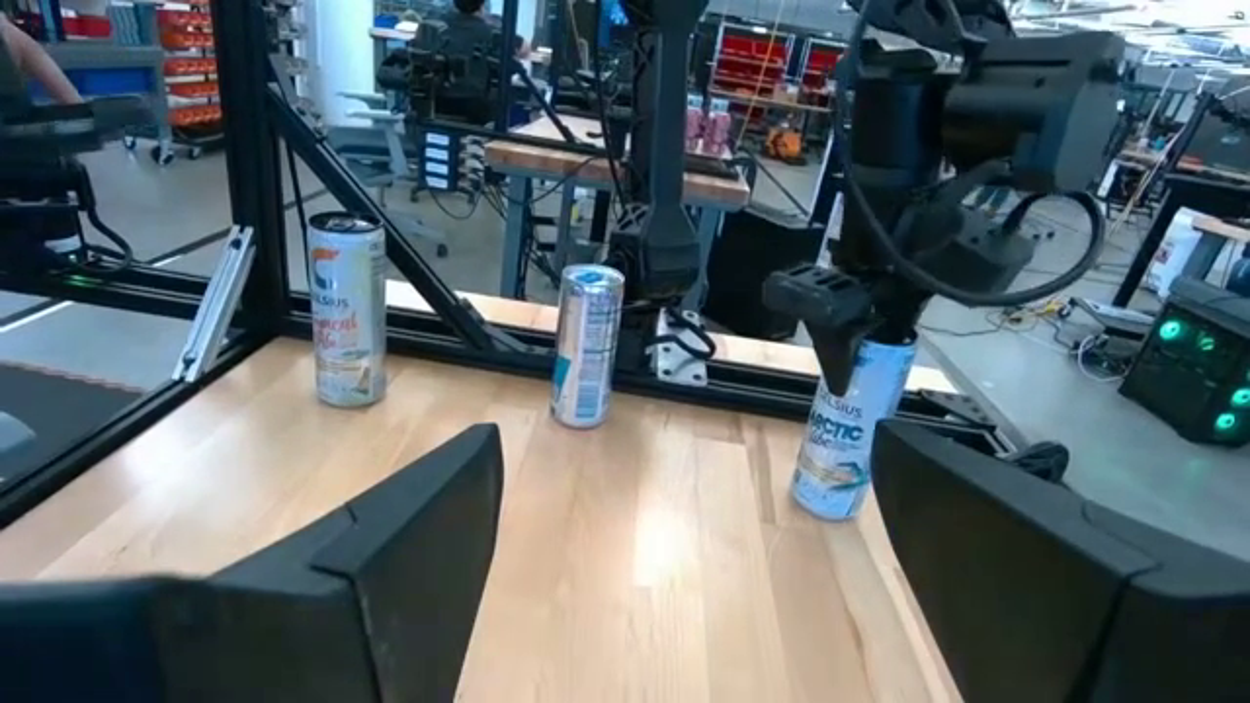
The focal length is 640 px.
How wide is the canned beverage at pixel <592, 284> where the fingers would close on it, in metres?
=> Around 0.047 metres, I'd say.
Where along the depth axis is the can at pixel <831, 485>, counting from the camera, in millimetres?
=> It's roughly 487 millimetres from the lens.
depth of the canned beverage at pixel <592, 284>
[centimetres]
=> Approximately 51.0 centimetres.
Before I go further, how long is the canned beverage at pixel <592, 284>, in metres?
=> 0.140 metres end to end.
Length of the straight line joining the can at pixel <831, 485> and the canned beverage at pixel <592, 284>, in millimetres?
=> approx 243 millimetres
